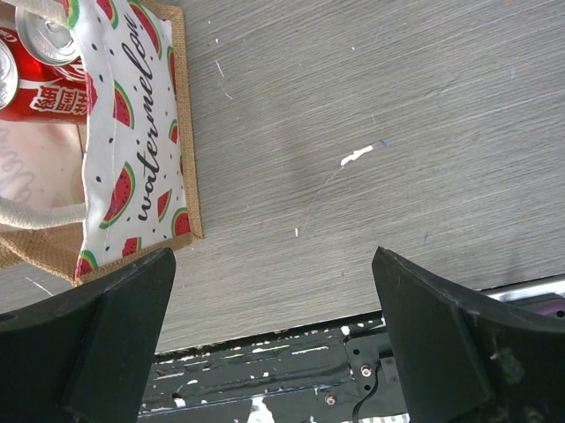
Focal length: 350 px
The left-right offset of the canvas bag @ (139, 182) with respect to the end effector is 0.099 meters to the left.
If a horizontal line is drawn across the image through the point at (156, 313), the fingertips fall above it.
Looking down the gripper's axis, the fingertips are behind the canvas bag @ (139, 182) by 0.098 meters.
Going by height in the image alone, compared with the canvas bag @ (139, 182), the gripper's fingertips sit lower.
